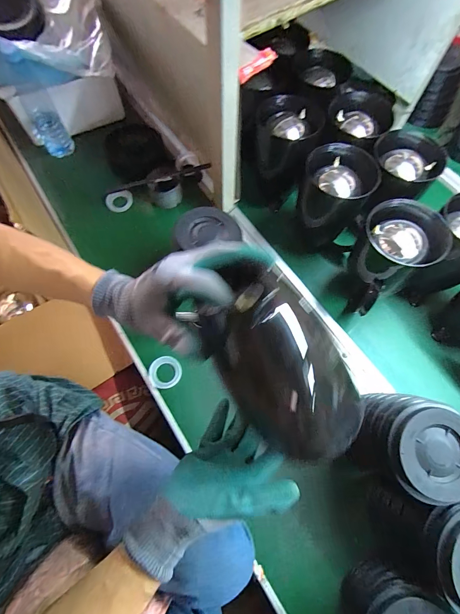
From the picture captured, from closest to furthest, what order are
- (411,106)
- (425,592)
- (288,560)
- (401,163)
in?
1. (425,592)
2. (288,560)
3. (401,163)
4. (411,106)

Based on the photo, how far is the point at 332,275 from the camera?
65.5 centimetres

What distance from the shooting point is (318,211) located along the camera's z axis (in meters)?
0.62

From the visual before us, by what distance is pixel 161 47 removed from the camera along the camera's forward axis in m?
0.65

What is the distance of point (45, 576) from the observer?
1.241ft

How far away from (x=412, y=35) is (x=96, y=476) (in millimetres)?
1081

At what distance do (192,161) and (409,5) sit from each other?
1.893ft

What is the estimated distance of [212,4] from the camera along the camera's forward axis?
36.3 centimetres

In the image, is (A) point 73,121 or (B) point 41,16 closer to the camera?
(B) point 41,16

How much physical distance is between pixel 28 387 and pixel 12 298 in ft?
0.96

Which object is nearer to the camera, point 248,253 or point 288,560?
point 248,253

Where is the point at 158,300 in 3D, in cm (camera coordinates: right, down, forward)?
(-6.9, -0.5, 29.0)

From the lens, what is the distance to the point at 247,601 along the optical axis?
604 mm

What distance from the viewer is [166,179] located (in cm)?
67.8

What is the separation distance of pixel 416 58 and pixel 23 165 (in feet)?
3.19

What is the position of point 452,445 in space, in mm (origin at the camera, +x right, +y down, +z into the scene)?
(285, 177, 369)

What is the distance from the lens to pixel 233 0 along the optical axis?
37.0 cm

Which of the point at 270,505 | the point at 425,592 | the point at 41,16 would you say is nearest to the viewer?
the point at 270,505

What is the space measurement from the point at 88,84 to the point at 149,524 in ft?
2.97

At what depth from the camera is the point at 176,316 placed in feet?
0.91

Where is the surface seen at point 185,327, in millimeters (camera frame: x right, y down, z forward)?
(-41, 20, 277)

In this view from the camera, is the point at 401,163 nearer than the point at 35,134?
Yes

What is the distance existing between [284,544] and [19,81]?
1025 mm
